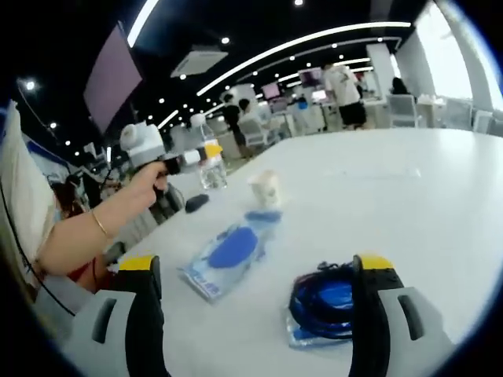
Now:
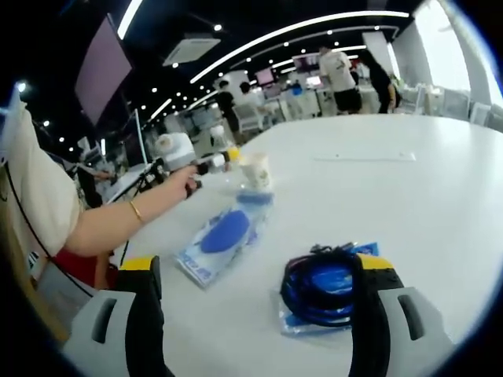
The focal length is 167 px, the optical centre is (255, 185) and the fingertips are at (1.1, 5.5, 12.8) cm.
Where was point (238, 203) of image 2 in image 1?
[246, 220]
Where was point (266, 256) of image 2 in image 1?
[274, 272]
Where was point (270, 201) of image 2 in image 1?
[279, 219]
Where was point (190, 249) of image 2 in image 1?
[198, 264]
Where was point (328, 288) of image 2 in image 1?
[335, 303]
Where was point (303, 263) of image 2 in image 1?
[311, 279]
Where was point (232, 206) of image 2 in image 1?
[240, 223]
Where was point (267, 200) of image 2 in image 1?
[275, 218]
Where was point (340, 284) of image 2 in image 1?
[347, 299]
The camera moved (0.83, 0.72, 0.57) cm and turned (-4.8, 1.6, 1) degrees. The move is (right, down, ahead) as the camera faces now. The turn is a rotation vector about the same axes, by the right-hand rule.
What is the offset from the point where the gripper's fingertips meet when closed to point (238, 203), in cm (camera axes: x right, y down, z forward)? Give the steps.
In image 1: (246, 220)
Lens distortion: small
Corrected for the turn = (246, 220) rotated by (4.8, -1.6, -1) degrees = (242, 206)
Disparity in x = 242 - 238 = 4 px, too small to triangulate
Depth by eye ≈ 37.3 cm
Right of the camera = (x - centre x) · depth / focal length = (238 - 255) · 37.3 / 167 = -3.8 cm
Down from the camera = (y - centre y) · depth / focal length = (203 - 185) · 37.3 / 167 = 4.0 cm
From the fingertips = (right, down, depth) - fingertips = (-3.8, 4.0, 37.3) - (1.1, 5.5, 12.8) = (-4.9, -1.5, 24.5) cm
Between the fingers? no
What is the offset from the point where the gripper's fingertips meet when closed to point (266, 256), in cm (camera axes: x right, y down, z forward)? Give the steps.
In image 1: (274, 272)
Lens distortion: small
Corrected for the turn = (274, 272) rotated by (4.8, -1.6, -1) degrees = (270, 254)
Disparity in x = 270 - 266 = 4 px, too small to triangulate
Depth by eye ≈ 23.6 cm
Right of the camera ≈ 1.8 cm
Down from the camera ≈ 10.7 cm
From the fingertips = (right, down, depth) - fingertips = (1.8, 10.7, 23.6) - (1.1, 5.5, 12.8) = (0.7, 5.2, 10.8) cm
Between the fingers? no
